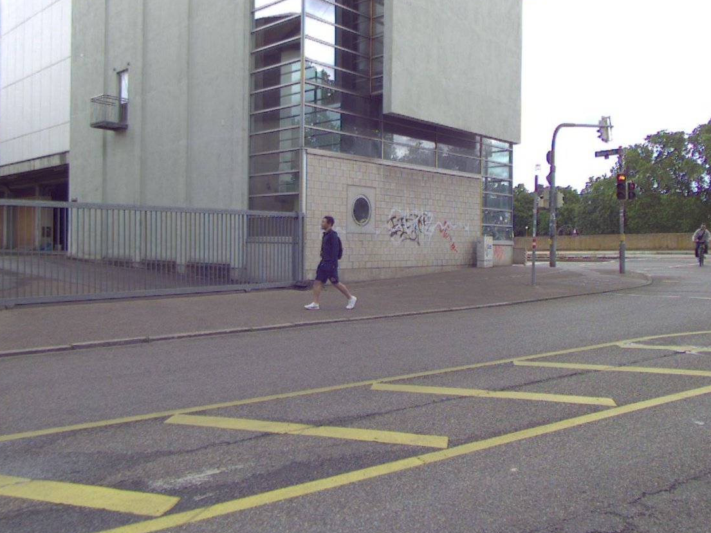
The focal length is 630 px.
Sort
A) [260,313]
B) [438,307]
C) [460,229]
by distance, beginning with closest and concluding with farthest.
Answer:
[260,313], [438,307], [460,229]

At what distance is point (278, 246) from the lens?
17830 mm

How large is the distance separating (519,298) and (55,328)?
9.76m

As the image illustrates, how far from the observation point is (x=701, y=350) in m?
8.06

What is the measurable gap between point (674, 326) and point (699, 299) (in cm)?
407

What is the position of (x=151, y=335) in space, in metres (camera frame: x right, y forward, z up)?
(-3.02, 9.22, -0.99)

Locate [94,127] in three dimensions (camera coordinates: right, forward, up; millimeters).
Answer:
(-10637, 24787, 5418)

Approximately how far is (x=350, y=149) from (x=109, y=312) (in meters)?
10.0

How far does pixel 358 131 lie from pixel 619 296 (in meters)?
8.78

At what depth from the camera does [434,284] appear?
55.2 feet

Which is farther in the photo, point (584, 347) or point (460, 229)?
point (460, 229)

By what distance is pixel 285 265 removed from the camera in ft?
58.0

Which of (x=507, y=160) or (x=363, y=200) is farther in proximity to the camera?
(x=507, y=160)

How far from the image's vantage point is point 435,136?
2243 cm

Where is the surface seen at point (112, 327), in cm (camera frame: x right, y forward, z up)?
(-375, 956, -91)

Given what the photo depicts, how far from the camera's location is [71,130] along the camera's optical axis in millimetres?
26163

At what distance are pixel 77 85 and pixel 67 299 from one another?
664 inches

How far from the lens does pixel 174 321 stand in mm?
10339

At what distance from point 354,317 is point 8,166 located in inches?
1252

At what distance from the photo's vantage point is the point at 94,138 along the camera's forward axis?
24793mm

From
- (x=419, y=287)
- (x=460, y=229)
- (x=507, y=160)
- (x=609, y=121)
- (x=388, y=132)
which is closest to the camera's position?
(x=419, y=287)

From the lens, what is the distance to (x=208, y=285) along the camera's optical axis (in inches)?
591

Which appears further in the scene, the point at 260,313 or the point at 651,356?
the point at 260,313
